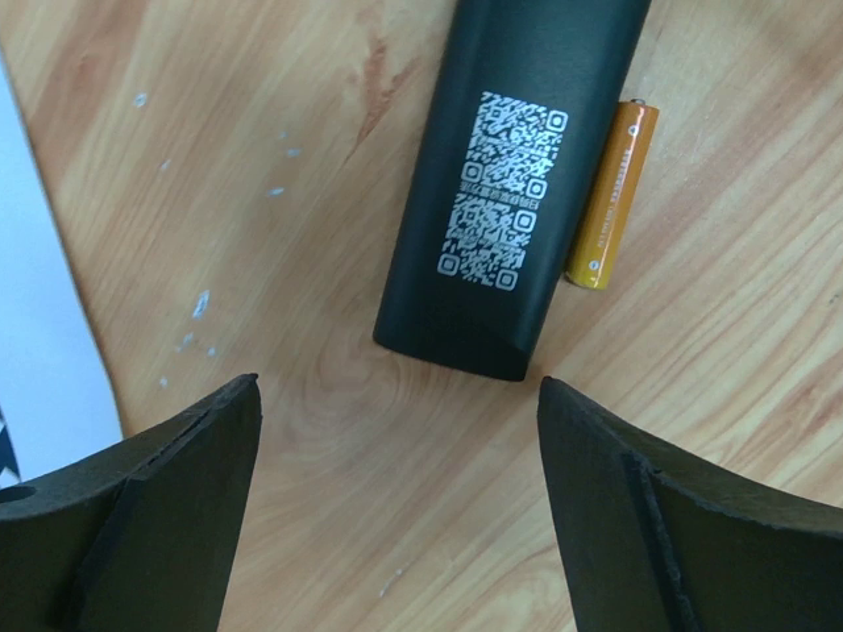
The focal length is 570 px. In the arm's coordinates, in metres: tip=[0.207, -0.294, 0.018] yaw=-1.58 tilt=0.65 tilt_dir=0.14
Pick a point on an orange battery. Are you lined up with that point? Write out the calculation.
Orange battery: pixel (589, 266)
Where the gripper would land if lowered vertically: (401, 378)
Gap right in the picture ≈ 0.045 m
Gap up in the picture ≈ 0.033 m
Picture right, in the arm's axes = (cos(yaw), sin(yaw)) = (cos(-1.58), sin(-1.58)) = (-0.009, -1.000)
Picture up, in the arm's axes = (-sin(yaw), cos(yaw)) = (1.000, -0.009)
Move = gap right × picture right + gap up × picture up = 0.045 × (-0.009, -1.000) + 0.033 × (1.000, -0.009) = (0.033, -0.045) m
Target = tip + move = (0.207, -0.294) + (0.033, -0.045) = (0.240, -0.339) m
Distance to move = √(0.033² + (-0.045)²) = 0.056 m
Lined up (within 0.02 m)? 0.056 ≥ 0.02, so no
